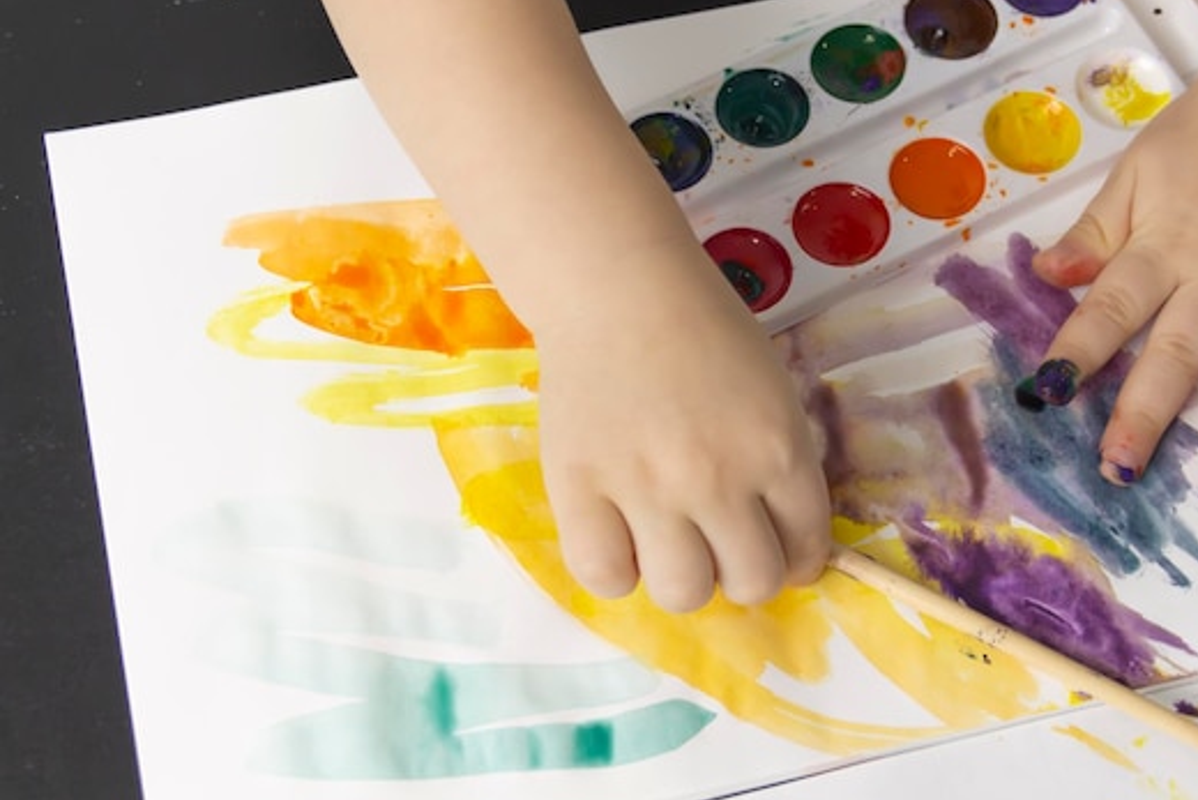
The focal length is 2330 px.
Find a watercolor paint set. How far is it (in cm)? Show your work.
Position in the image: (906, 123)
Edge pixels: (690, 215), (1136, 21)
Apparent size = √((1136 - 690)² + (215 - 21)²) = 486 px
True size ≈ 11.9 cm
Depth = focal length × true size / apparent size = 2330 × 11.9 / 486 = 57.1 cm
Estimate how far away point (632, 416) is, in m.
0.49
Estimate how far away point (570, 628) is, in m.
0.51
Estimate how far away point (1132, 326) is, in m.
0.54
